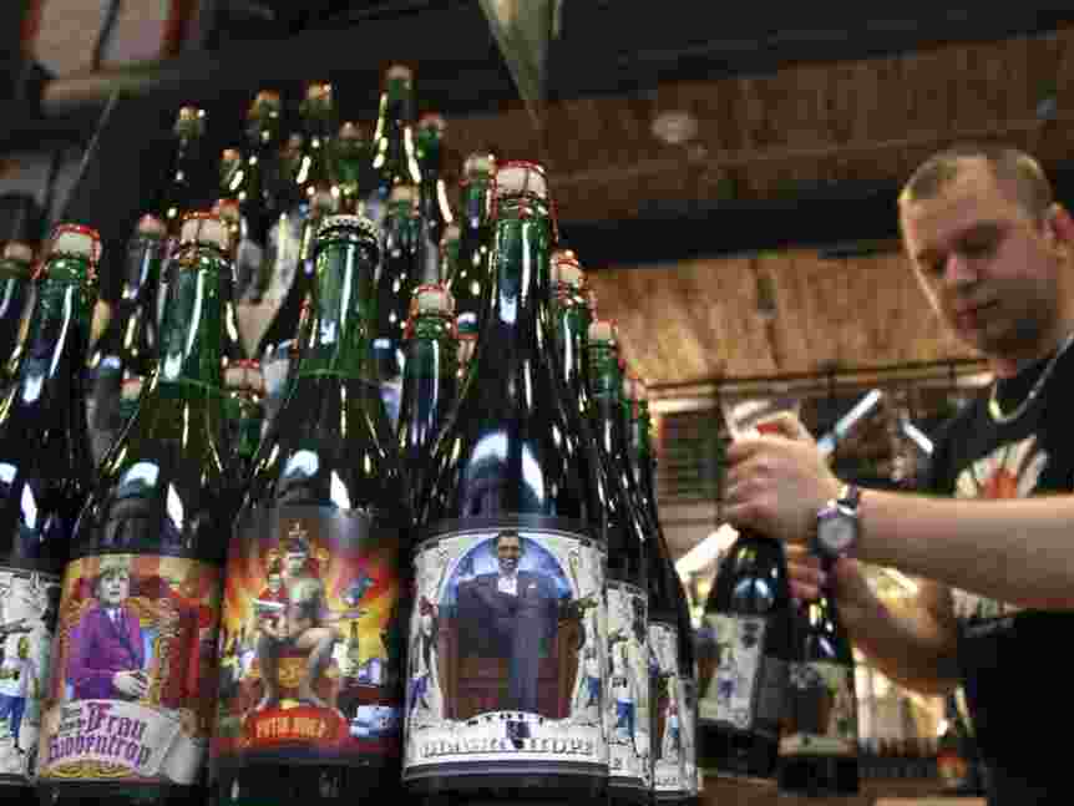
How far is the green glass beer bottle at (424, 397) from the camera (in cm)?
84.6
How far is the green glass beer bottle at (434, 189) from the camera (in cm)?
123.7
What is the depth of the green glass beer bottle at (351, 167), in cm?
116.7
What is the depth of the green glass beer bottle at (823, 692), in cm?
144.0
